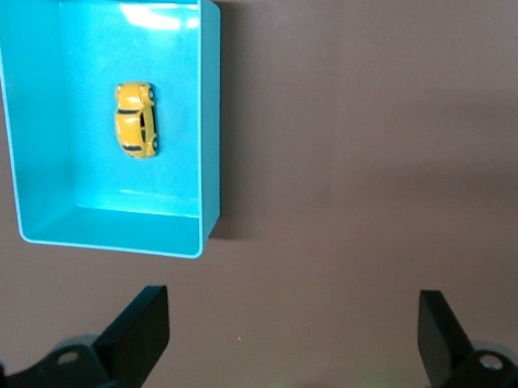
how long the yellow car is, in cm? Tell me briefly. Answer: About 10.2 centimetres.
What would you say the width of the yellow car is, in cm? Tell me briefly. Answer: 4.8 centimetres wide.
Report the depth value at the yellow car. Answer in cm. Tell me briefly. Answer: Roughly 56.5 centimetres from the viewpoint.
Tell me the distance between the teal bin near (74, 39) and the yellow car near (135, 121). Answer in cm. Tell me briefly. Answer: The distance is about 14.6 centimetres.
